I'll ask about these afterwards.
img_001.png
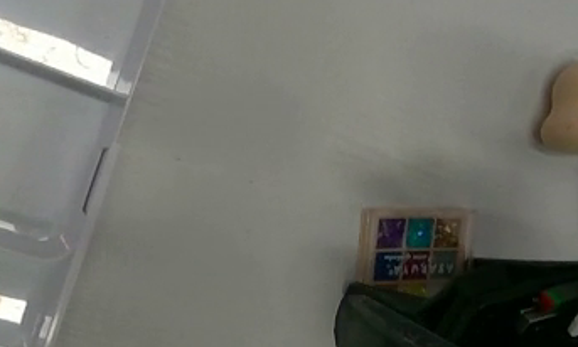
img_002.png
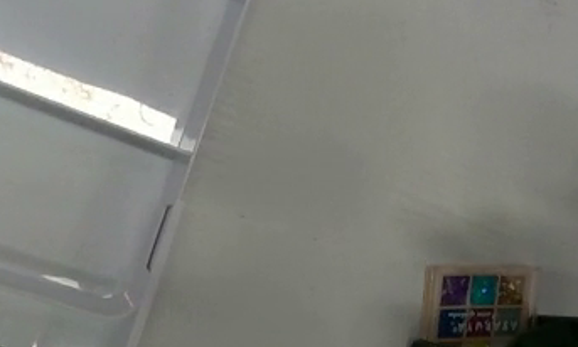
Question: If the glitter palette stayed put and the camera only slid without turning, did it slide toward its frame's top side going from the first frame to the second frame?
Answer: Yes

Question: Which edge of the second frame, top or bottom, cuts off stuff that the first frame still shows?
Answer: Bottom

